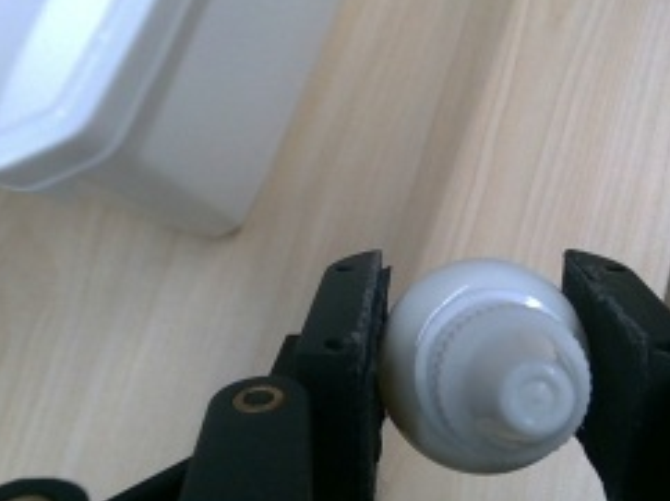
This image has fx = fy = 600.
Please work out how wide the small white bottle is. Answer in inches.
1.1 in.
